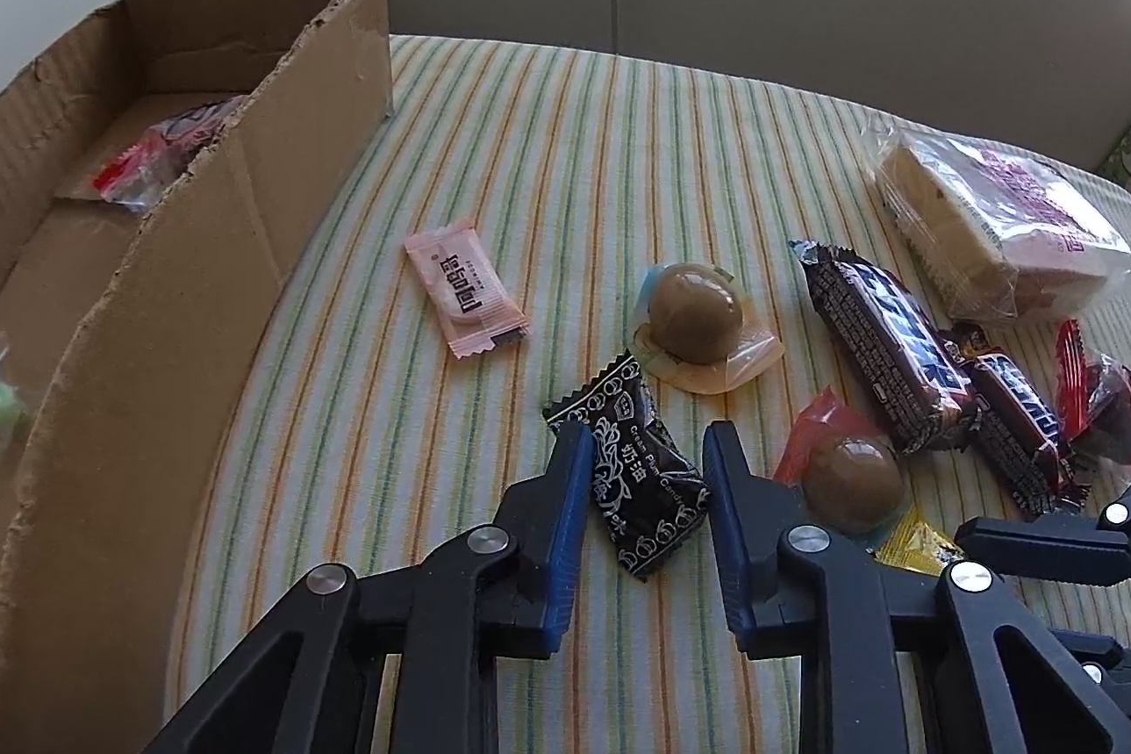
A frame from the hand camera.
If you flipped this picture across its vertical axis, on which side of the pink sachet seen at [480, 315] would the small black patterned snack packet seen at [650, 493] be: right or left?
left
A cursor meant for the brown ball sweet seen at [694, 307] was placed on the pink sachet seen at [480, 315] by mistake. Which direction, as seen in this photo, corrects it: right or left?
right
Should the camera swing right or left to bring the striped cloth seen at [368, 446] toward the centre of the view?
left
